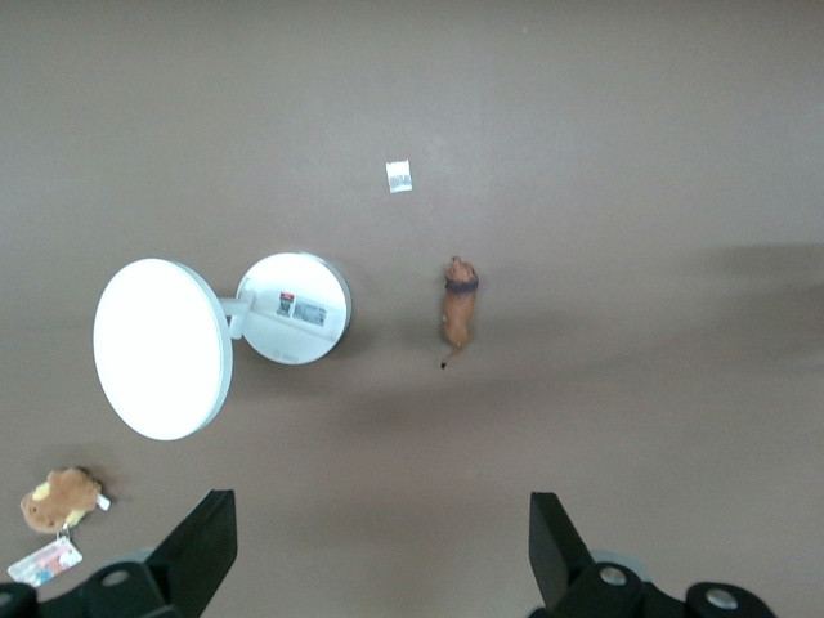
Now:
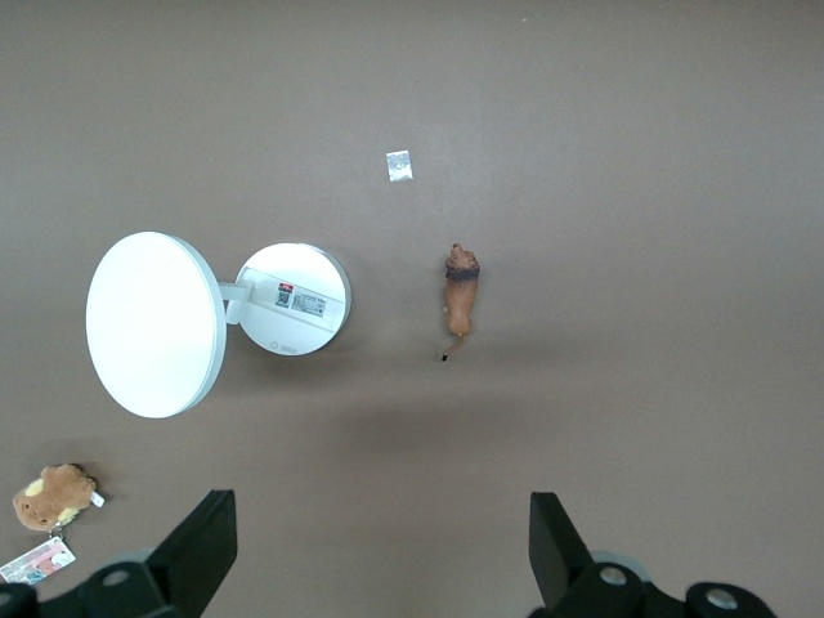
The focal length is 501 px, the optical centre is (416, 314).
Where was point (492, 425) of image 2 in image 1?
[489, 430]
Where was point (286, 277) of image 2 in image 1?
[287, 287]
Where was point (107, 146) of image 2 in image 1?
[107, 155]
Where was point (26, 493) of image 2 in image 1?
[33, 497]
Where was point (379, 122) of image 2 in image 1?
[378, 132]
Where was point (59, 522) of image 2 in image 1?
[67, 524]
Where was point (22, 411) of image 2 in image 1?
[27, 416]
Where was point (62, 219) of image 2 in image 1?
[63, 228]
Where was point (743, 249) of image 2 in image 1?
[737, 258]
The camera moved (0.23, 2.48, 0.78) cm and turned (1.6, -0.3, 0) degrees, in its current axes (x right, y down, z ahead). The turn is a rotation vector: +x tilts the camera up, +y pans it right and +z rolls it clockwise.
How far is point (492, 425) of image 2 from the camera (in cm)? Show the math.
In image 1: (489, 430)
Lens distortion: small
With the camera's turn undone = (489, 430) rotated by (-1.6, 0.3, 0) degrees = (492, 445)
Shift in y = 445 − 425 = 20 px
Pixels from centre = 445 − 314 = 131 px
Depth = (focal length × move down − pixels from centre × move ahead) / shift = (501 × 2.48 − 131 × 0.78) / 20 = (1242.48 − 102.18) / 20 = 1140.3 / 20 = 57.0 cm
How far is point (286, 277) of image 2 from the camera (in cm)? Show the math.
In image 1: (287, 287)
Lens distortion: small
With the camera's turn undone = (287, 287) rotated by (-1.6, 0.3, 0) degrees = (290, 301)
Shift in y = 301 − 277 = 24 px
Pixels from centre = 301 − 314 = -13 px
Depth = (focal length × move down − pixels from centre × move ahead) / shift = (501 × 2.48 − (-13) × 0.78) / 24 = (1242.48 − (-10.14)) / 24 = 1252.62 / 24 = 52.2 cm
